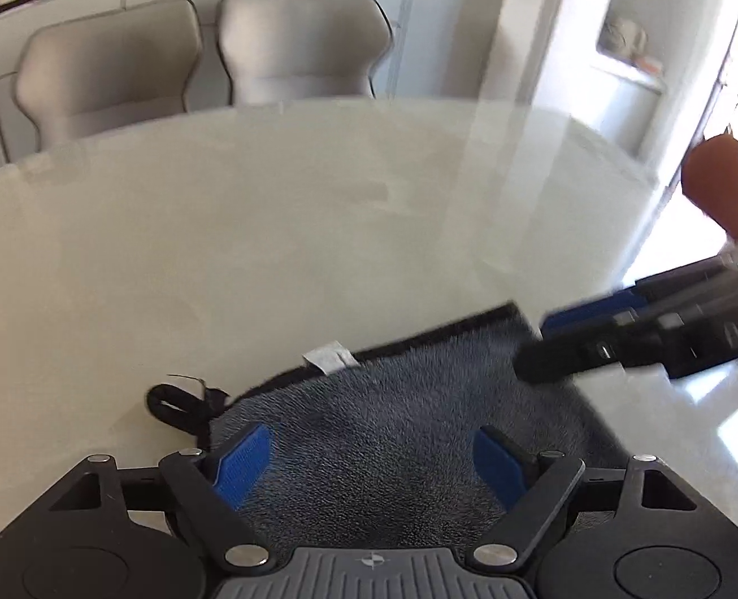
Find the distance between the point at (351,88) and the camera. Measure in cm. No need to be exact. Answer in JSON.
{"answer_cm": 101}

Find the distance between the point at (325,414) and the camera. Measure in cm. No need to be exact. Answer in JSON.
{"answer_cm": 16}

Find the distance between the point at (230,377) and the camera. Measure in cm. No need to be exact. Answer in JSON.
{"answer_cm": 21}

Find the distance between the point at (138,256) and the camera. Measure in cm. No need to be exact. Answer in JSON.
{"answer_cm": 27}

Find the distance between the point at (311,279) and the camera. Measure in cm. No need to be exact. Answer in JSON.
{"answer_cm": 27}

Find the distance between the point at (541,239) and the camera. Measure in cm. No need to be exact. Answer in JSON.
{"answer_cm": 35}

